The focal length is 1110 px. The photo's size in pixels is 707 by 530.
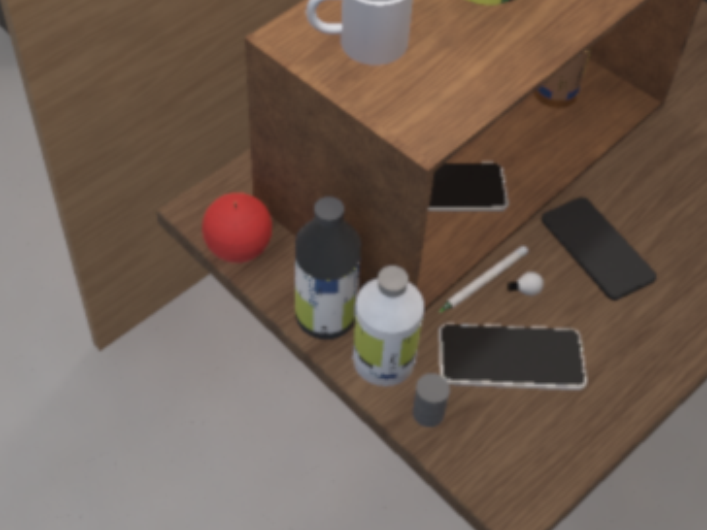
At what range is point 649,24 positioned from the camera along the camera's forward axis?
1429mm

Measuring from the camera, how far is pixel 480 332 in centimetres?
127.7

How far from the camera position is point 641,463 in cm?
192.3

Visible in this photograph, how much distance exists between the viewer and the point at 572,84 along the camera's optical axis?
145.1 centimetres

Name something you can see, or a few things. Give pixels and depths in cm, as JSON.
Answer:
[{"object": "mug", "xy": [371, 22], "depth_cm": 109.7}, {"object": "phone", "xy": [599, 249], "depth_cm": 135.3}, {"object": "bottle", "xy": [387, 329], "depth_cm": 115.2}]

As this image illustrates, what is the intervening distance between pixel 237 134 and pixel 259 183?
0.557 meters

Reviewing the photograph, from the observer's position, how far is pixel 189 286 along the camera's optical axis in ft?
6.829

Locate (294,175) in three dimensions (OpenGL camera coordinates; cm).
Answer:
(-6.8, 10.2, -126.4)

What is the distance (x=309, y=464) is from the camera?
189.1cm

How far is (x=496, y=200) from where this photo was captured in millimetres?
1378

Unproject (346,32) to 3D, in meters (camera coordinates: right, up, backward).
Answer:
(-0.007, 0.238, -1.128)

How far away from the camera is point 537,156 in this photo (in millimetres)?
1434

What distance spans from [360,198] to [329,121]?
0.097 m
